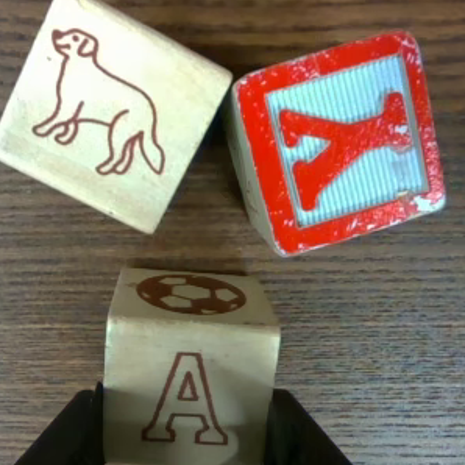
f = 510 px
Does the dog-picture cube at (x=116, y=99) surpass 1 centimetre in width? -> yes
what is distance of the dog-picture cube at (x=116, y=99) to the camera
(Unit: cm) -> roughly 7.9 centimetres
